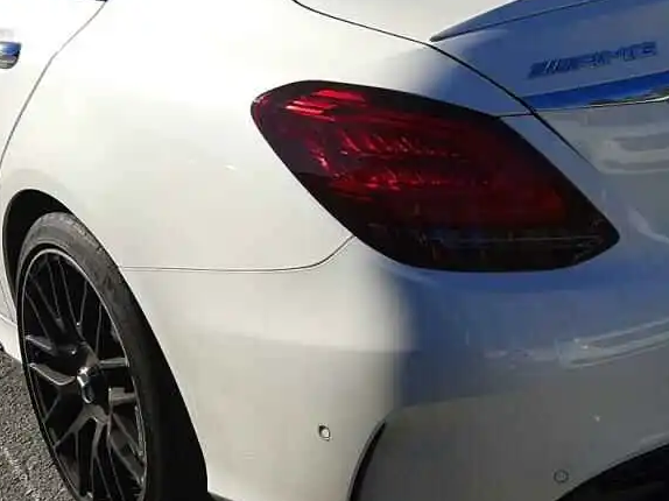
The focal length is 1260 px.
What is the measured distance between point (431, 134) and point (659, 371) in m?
0.49

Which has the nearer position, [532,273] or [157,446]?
[532,273]

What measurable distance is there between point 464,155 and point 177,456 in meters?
0.87

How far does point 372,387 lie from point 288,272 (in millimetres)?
229

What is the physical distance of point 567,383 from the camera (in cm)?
183

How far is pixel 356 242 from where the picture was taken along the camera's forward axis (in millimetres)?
1880

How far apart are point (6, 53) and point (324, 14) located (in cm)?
100

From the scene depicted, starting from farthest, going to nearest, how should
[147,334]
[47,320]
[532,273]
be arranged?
[47,320], [147,334], [532,273]

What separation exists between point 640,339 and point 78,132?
1.17 meters

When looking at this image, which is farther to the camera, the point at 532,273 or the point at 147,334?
the point at 147,334

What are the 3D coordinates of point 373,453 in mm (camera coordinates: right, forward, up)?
(60, 1936, -307)

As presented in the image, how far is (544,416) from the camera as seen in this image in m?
1.85

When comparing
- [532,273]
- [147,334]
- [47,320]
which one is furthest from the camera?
[47,320]

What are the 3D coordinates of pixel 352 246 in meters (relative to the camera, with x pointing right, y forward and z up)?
(0.03, 1.88, 0.01)

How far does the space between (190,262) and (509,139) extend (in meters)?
0.62

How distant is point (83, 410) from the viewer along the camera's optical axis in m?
2.71

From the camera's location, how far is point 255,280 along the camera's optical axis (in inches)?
79.8

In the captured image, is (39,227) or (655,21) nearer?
(655,21)

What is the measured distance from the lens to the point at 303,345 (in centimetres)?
196

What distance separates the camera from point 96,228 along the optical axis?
2.39 metres

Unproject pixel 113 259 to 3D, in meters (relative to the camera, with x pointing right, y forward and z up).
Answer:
(-0.41, 2.35, -0.01)

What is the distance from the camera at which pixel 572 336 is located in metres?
1.83

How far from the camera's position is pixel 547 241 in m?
1.85
